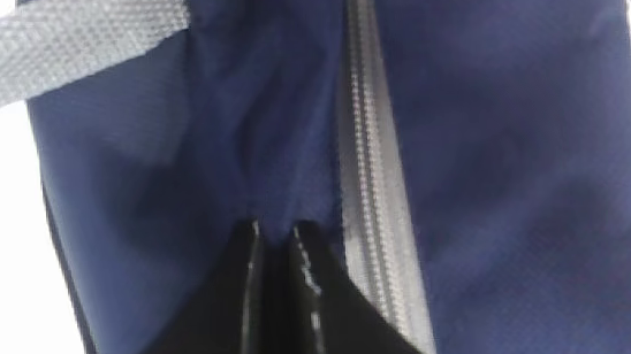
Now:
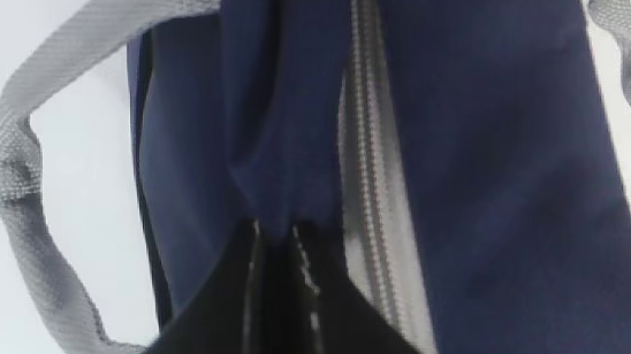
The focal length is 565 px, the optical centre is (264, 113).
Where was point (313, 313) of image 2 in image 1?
on the gripper
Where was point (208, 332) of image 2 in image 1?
on the gripper
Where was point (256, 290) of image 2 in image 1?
on the gripper
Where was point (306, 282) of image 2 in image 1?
on the gripper
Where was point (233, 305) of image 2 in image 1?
on the gripper
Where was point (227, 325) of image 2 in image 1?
on the gripper
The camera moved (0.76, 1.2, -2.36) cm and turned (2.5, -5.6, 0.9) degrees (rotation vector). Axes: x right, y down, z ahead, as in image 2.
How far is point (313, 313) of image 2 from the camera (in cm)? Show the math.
Same point in image 1: it moves with the camera, so can't triangulate
Depth by eye ≈ 8.2 cm
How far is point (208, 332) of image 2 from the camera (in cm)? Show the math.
Same point in image 1: it moves with the camera, so can't triangulate
Depth by eye ≈ 7.7 cm
